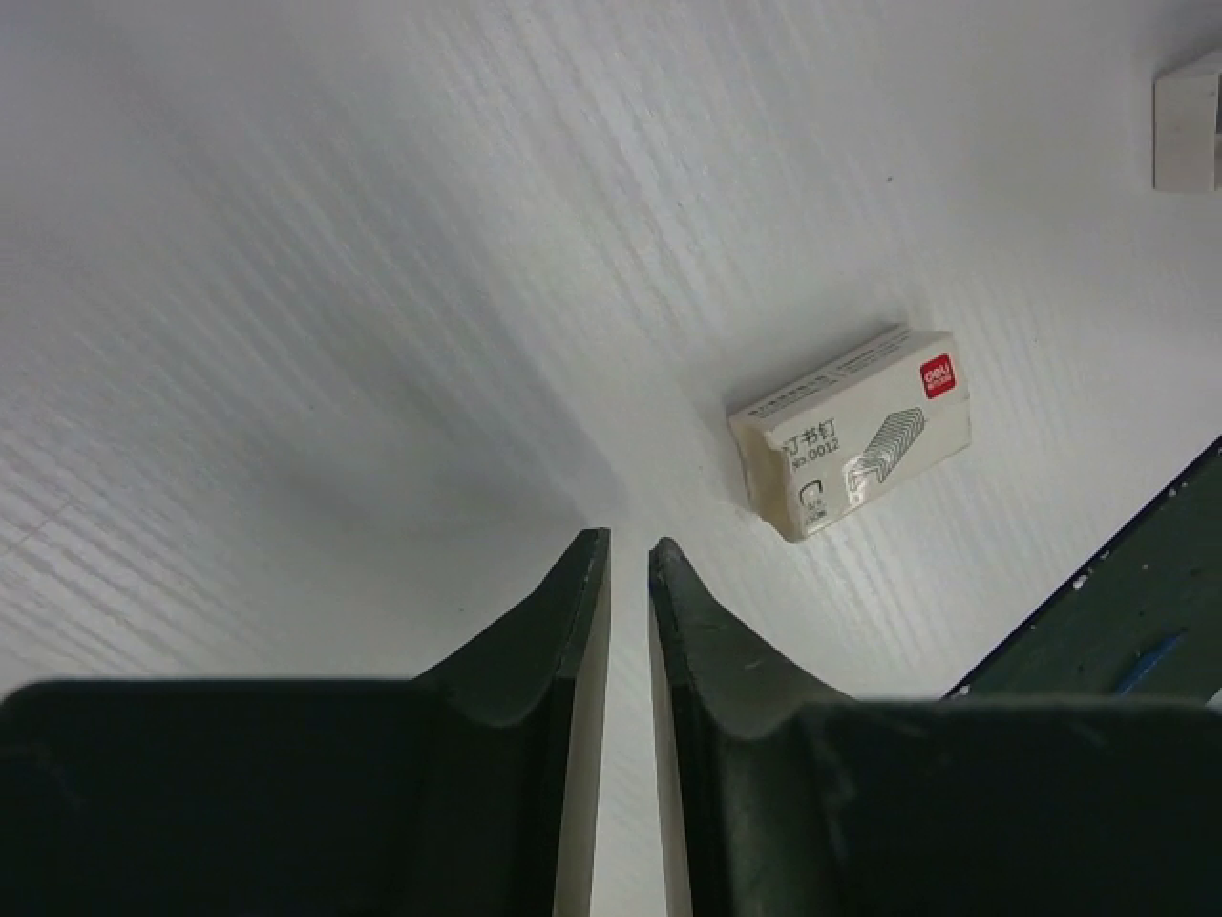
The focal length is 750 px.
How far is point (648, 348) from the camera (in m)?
0.156
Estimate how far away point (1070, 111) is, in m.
0.179
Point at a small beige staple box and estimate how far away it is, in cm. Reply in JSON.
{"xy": [867, 421], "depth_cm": 16.4}
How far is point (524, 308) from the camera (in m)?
0.142
